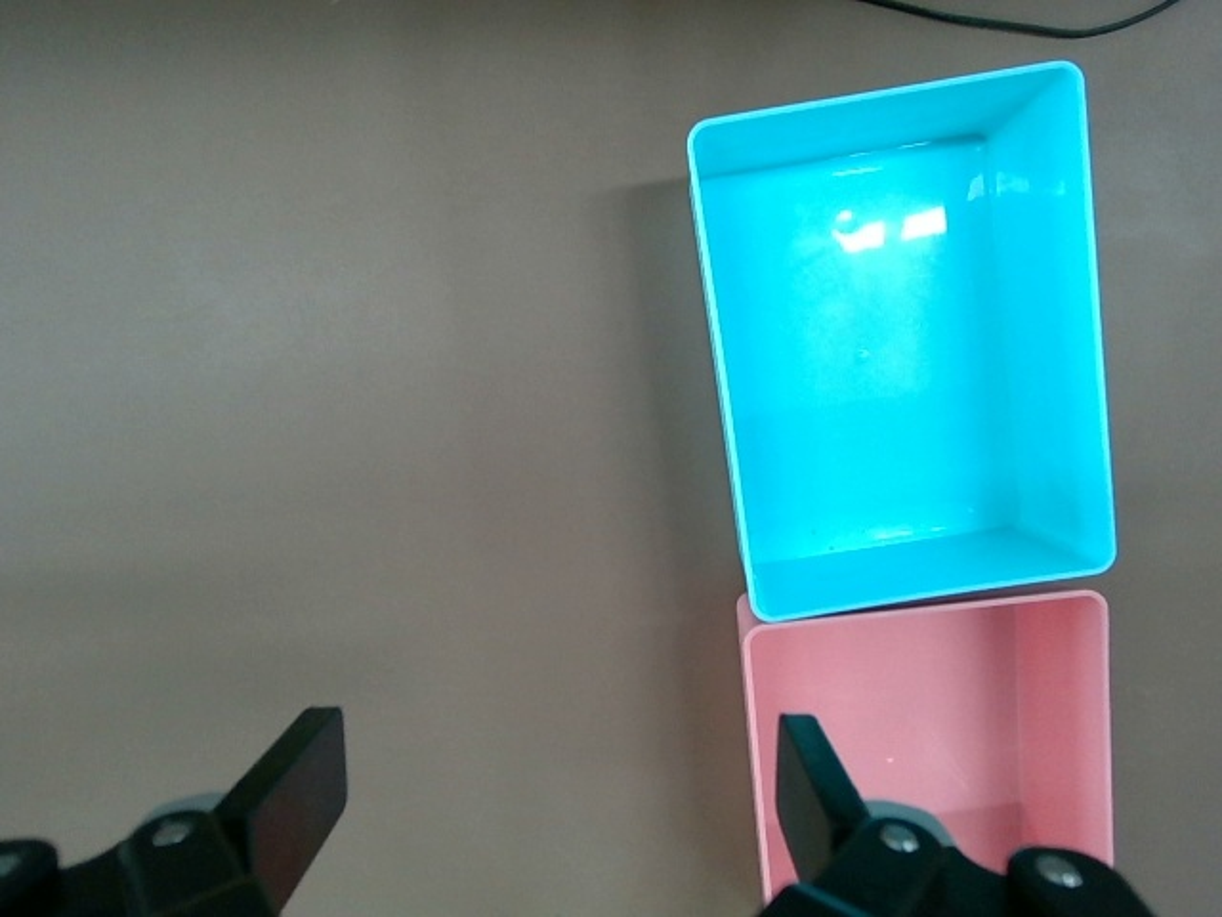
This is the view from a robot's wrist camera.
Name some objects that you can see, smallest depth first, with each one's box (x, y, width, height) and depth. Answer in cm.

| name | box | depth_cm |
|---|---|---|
| blue plastic bin | [689, 63, 426, 558] | 55.9 |
| pink plastic bin | [739, 592, 374, 306] | 59.3 |

